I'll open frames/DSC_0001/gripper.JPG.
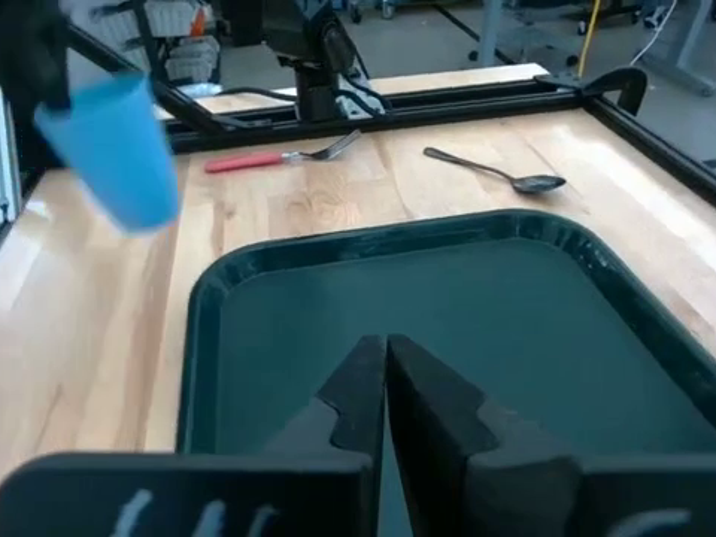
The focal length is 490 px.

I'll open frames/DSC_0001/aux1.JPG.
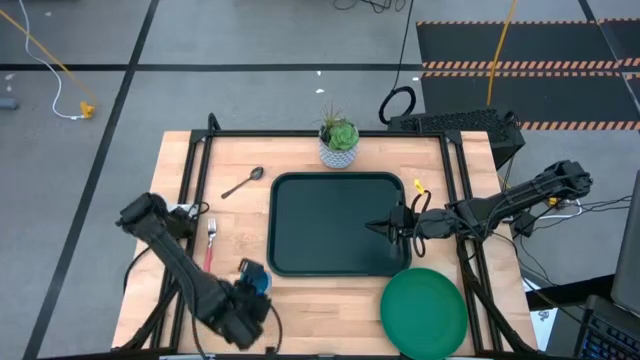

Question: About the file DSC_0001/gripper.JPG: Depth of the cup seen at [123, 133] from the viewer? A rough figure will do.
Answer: 0.32m

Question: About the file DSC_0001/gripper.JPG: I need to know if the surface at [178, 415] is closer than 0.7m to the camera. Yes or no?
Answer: Yes

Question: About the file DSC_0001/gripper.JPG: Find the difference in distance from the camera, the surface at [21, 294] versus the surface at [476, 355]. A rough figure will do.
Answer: 0.06m

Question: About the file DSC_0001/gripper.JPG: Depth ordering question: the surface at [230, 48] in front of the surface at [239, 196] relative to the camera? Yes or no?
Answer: No

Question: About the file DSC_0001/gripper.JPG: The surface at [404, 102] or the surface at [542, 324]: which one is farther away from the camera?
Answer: The surface at [404, 102]

